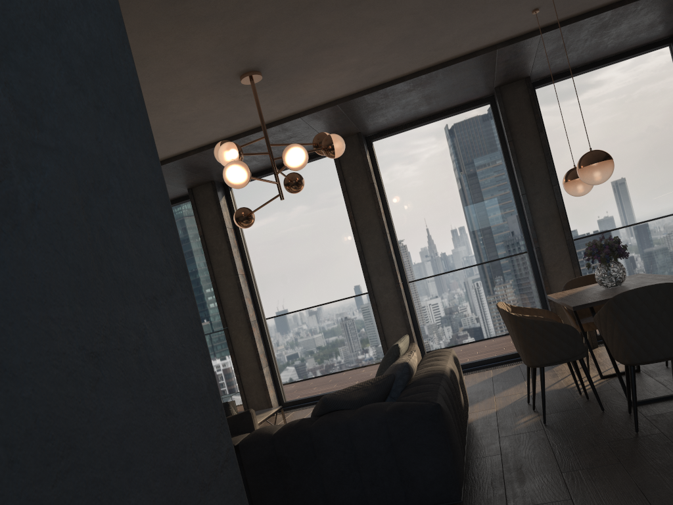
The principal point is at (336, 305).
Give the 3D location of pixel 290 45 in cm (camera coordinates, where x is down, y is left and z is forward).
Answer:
(-188, 33, 419)

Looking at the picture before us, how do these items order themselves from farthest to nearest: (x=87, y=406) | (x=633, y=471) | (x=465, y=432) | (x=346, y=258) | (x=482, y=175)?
(x=346, y=258) > (x=482, y=175) > (x=465, y=432) > (x=633, y=471) > (x=87, y=406)

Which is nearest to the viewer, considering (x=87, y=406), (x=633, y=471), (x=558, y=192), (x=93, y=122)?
(x=87, y=406)

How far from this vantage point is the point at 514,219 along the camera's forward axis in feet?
21.8

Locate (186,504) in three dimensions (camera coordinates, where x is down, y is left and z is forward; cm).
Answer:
(22, 16, 63)

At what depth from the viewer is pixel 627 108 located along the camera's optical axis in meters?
6.29

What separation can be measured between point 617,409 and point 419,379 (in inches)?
56.9

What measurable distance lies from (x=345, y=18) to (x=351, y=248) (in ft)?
11.1

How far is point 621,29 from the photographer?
5519 millimetres

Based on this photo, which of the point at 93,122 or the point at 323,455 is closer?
the point at 93,122

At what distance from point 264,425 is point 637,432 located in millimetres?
4241

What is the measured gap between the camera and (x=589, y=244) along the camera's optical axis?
4.39 metres

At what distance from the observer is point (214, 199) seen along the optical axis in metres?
7.23

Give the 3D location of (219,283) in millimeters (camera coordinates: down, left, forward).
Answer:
(-284, 1473, 7288)

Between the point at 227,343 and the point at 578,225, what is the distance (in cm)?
437

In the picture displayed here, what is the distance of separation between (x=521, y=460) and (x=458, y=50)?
11.8 ft

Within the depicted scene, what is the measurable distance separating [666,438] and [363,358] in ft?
14.0

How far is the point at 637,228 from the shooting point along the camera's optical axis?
6.35 m

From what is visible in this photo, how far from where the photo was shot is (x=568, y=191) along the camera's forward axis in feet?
15.3

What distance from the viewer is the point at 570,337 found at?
3925 millimetres

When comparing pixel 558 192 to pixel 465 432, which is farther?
pixel 558 192

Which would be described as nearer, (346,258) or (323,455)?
(323,455)

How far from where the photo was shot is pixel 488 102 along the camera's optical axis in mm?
6595
